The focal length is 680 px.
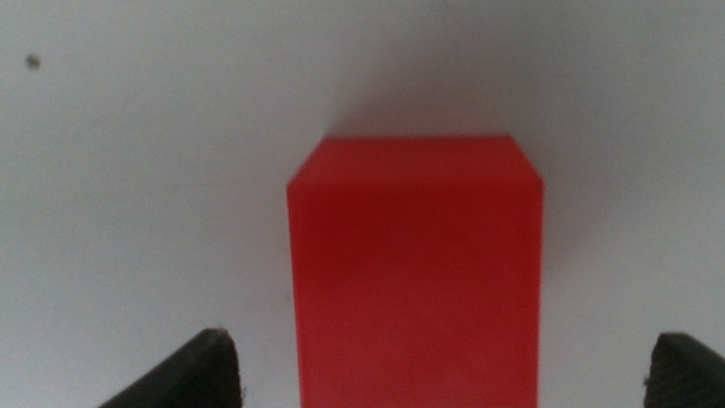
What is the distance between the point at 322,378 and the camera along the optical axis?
0.476 ft

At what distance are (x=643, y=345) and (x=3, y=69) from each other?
185 mm

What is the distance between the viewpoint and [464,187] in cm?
13.3

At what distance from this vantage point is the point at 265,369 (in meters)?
0.20

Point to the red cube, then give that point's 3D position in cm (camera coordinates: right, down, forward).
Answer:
(417,275), at (1.1, 1.5, 13.9)

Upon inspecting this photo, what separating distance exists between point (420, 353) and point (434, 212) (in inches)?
1.21

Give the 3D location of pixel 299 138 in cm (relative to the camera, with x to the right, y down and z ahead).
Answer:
(-1.6, -1.7, 17.7)

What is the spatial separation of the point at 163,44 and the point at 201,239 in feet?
0.17

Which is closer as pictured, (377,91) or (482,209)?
(482,209)

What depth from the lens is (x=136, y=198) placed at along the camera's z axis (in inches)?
7.24

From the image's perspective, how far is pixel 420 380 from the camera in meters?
0.14

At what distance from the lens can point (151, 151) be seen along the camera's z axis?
0.18 m

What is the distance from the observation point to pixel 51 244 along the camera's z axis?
0.19m

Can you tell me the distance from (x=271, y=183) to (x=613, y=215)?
9.2 centimetres

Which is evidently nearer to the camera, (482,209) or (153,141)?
(482,209)

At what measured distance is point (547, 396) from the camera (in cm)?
19.4

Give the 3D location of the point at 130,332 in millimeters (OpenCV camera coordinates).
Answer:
(-65, 36, 195)

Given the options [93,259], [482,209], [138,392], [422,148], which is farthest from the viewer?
[93,259]
